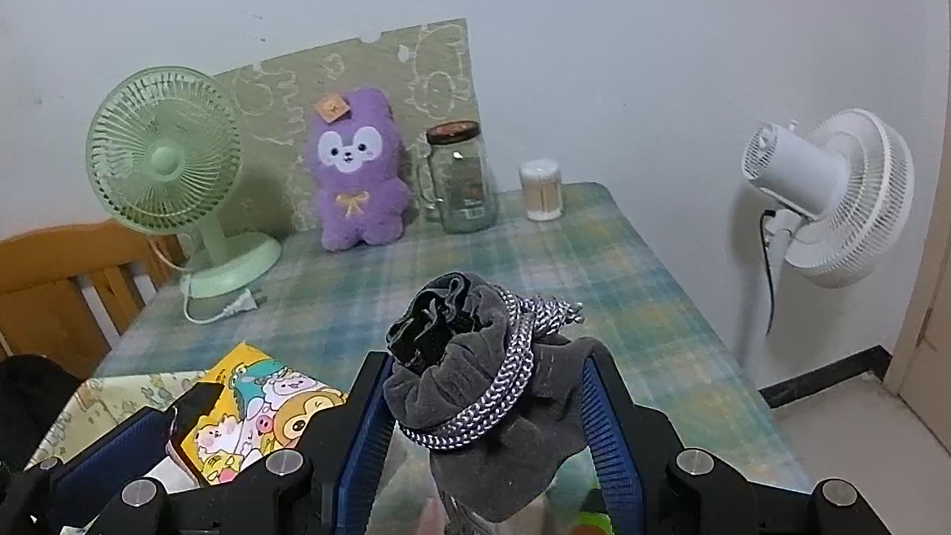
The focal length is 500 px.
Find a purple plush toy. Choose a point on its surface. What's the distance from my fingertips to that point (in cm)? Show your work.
Where the fingertips would meet: pixel (492, 379), depth ≈ 12.9 cm
Purple plush toy: pixel (354, 154), depth ≈ 65.8 cm
Ahead = object depth - fingertip depth = 65.8 - 12.9 = 52.9 cm
Right of the fingertips ≈ -18.2 cm
Down from the fingertips ≈ -15.3 cm
Total distance = √(ahead² + right² + down²) = √(52.9² + (-18.2)² + (-15.3)²) = 58.0 cm
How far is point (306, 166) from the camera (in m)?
0.742
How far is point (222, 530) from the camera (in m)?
0.058
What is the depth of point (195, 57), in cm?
64.4
